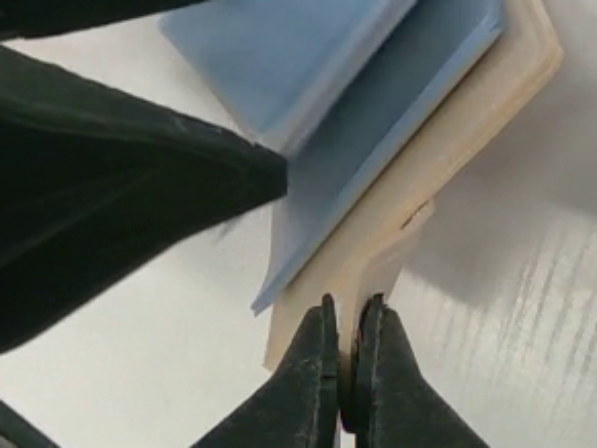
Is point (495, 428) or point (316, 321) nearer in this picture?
point (316, 321)

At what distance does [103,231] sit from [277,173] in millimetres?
40

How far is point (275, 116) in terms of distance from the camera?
23.5 centimetres

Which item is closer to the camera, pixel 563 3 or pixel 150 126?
pixel 150 126

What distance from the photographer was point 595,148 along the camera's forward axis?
0.641 feet

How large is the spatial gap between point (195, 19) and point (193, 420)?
0.463ft

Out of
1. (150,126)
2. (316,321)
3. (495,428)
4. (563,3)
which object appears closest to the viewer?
(316,321)

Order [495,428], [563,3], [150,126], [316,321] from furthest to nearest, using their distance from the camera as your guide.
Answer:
[495,428] → [563,3] → [150,126] → [316,321]

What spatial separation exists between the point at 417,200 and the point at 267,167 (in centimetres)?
3.9

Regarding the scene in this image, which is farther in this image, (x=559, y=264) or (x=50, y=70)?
(x=559, y=264)

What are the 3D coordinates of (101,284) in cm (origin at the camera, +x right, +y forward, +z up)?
(-4.1, 17.7, -1.3)

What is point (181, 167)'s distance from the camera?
0.17m

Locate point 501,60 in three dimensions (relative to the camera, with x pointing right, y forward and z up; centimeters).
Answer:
(4.1, 15.7, 3.3)

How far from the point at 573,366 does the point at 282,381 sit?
12.2cm

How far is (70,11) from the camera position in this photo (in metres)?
0.23

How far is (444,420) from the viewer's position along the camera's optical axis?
0.301 feet

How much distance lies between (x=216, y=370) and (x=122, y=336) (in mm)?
51

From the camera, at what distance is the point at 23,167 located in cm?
15.1

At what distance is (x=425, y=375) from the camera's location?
233mm

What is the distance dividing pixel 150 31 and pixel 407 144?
155 millimetres

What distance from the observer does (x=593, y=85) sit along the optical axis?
0.20 metres

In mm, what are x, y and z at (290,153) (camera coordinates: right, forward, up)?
(-2, 230, 20)

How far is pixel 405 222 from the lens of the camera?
0.542ft
